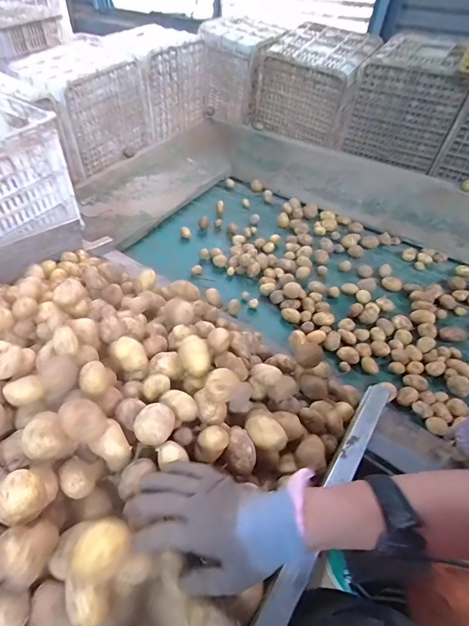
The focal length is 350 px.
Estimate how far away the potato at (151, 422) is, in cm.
42.4
